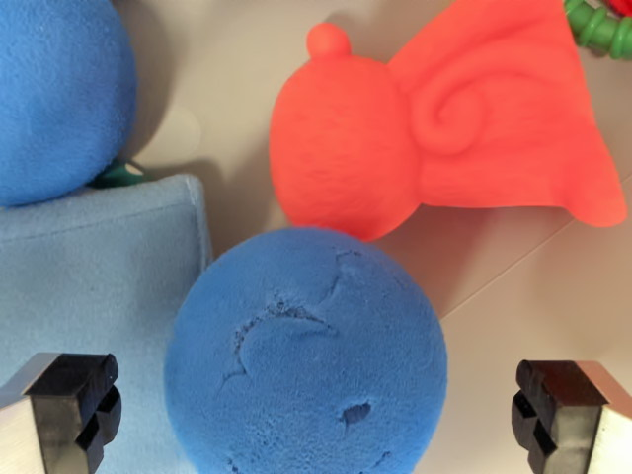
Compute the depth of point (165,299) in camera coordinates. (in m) Approximately 0.128 m.
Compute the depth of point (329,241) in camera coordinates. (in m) Approximately 0.103 m.
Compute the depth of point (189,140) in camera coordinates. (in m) Approximately 0.154 m.
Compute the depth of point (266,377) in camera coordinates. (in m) Approximately 0.088 m.
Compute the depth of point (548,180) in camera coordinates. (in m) Approximately 0.110 m.
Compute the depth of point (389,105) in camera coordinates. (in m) Approximately 0.120 m.
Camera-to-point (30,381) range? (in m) Approximately 0.092 m.
